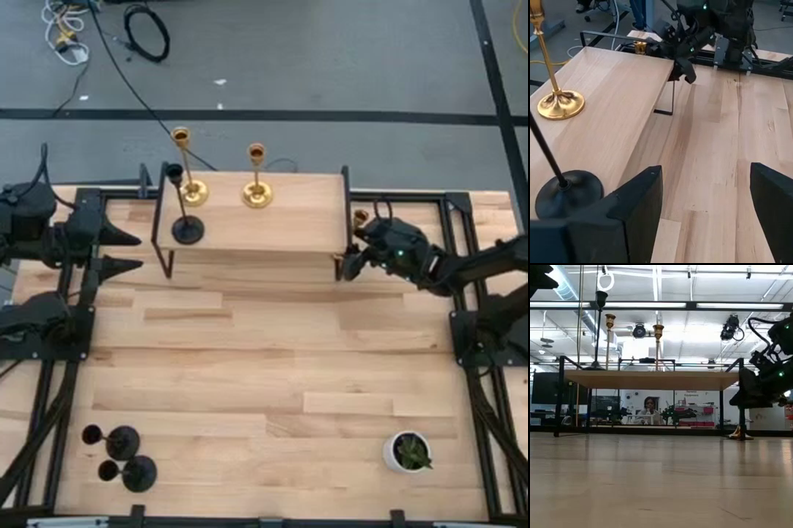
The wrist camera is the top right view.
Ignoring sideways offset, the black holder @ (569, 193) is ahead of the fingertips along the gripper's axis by 125 millimetres.
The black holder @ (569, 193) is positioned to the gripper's left.
